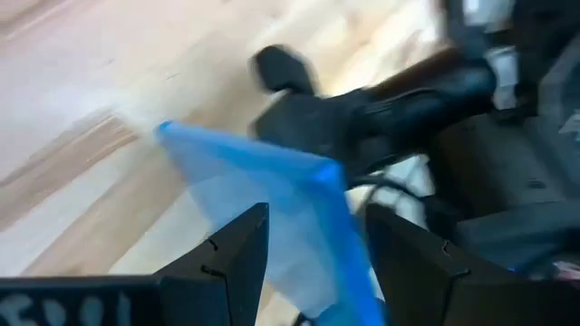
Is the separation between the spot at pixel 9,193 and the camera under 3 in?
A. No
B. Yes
A
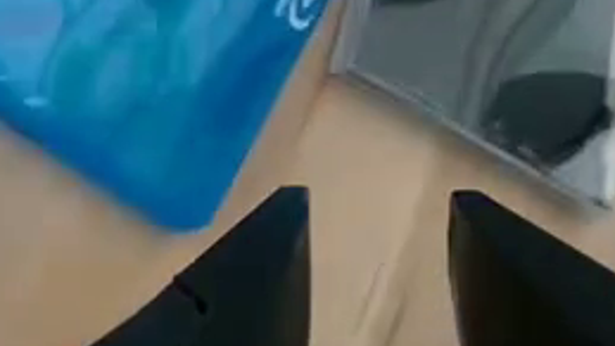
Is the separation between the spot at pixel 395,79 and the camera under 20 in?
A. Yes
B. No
A
